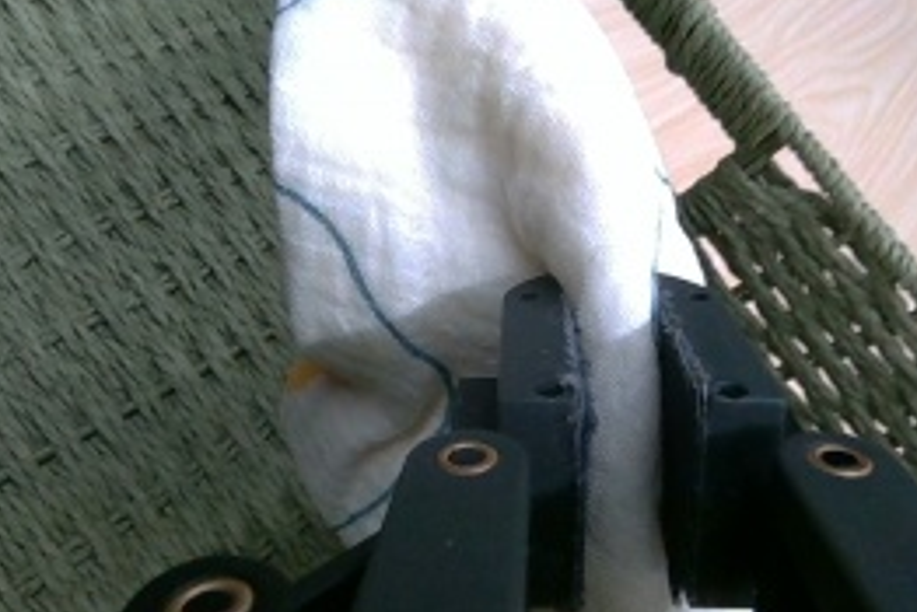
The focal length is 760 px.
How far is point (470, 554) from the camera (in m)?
0.059
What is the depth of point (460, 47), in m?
0.109
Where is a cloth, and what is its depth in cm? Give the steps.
Location: (474, 180)
Edge pixels: (292, 329), (693, 266)
Apparent size = √((693 − 292)² + (329 − 266)²) = 406 px
Actual size ≈ 6.3 cm
Distance = focal length × actual size / apparent size = 760 × 6.3 / 406 = 11.8 cm
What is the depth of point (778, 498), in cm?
7.1
